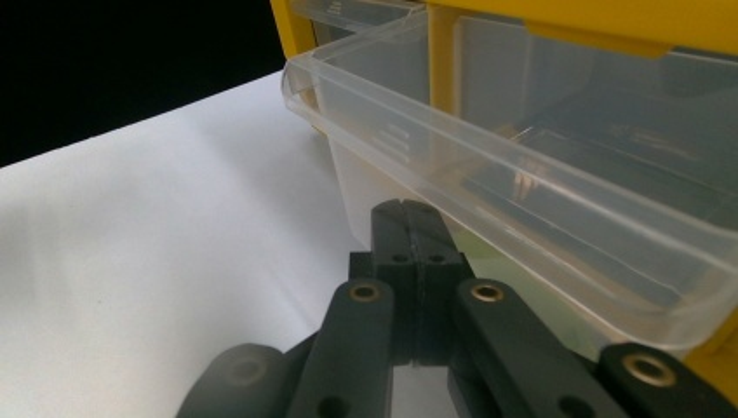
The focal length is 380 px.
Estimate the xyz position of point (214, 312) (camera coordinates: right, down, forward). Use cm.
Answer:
(-7.2, 4.9, 17.8)

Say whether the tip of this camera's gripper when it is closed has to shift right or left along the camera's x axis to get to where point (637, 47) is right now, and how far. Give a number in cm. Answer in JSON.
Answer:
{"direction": "right", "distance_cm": 5.7}

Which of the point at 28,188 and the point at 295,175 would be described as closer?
the point at 295,175

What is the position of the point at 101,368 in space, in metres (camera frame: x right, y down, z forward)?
(-0.116, 0.070, 0.164)

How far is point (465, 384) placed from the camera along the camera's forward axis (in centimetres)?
7.1

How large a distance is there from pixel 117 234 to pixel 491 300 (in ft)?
0.790

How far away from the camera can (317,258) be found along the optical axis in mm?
196

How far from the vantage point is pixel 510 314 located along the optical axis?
0.066 meters

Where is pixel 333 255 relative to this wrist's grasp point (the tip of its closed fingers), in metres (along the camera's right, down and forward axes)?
(-0.027, 0.018, 0.083)

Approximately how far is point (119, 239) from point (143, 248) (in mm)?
23

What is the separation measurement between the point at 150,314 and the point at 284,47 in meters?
0.185

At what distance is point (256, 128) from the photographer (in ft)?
1.030

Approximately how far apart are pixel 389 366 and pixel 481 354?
0.017 metres

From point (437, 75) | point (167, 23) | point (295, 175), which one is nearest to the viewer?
point (437, 75)

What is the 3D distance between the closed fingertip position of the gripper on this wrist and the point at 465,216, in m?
0.032

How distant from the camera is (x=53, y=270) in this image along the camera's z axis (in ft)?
0.704

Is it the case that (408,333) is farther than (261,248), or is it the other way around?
(261,248)

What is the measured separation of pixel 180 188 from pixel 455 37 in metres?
0.206

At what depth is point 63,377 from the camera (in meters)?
0.163

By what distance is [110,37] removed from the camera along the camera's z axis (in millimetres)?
434

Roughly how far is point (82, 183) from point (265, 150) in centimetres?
14.0

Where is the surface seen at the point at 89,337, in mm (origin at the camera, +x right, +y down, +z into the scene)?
(-131, 61, 177)

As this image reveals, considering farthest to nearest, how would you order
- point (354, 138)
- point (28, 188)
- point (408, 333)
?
point (28, 188) → point (354, 138) → point (408, 333)

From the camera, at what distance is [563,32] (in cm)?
10.5

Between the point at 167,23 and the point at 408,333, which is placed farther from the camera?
the point at 167,23

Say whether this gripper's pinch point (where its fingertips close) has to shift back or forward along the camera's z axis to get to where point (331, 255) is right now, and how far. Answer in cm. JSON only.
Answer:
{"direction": "forward", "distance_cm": 8.3}

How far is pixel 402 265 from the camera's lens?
0.079m
